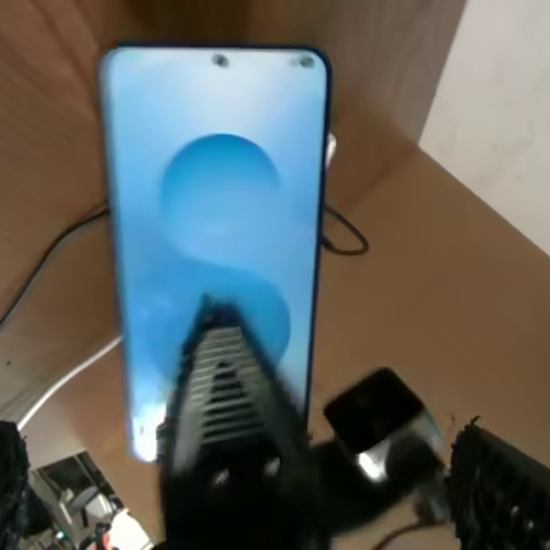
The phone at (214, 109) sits 10.7 cm from the gripper's fingertips.
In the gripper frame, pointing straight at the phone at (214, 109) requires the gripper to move up.
